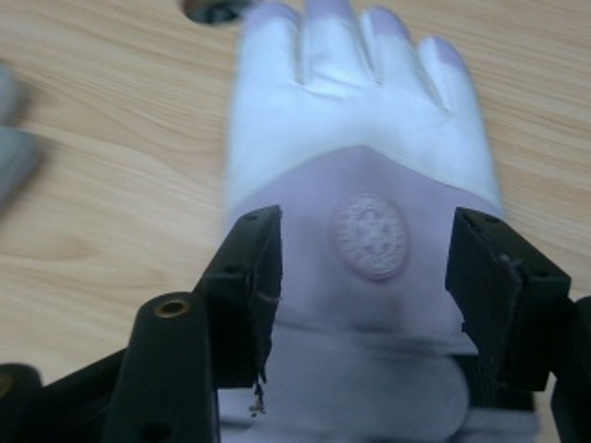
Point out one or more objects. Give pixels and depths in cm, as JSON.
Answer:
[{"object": "round emblem", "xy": [370, 237], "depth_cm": 10.9}]

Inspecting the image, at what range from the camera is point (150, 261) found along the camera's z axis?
0.562ft

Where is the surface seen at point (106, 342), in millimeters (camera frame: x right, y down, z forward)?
(-72, 46, 158)

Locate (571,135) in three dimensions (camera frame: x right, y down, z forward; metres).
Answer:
(0.132, -0.041, 0.182)

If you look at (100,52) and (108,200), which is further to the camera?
(100,52)

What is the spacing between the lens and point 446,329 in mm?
97

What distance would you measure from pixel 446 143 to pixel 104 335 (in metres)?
0.149

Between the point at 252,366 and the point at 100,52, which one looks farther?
the point at 100,52

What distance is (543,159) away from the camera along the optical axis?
0.177m

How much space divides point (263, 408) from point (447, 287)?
0.052 meters

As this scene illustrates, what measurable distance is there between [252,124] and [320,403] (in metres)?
0.102

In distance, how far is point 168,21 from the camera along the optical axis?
0.785 feet

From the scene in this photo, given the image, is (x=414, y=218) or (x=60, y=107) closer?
(x=414, y=218)

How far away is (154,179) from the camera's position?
0.189 meters

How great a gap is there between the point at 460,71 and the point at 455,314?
0.118 metres

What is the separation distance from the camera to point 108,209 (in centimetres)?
18.4

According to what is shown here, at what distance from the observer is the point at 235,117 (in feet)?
0.542

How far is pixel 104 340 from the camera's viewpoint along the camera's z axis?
158 millimetres
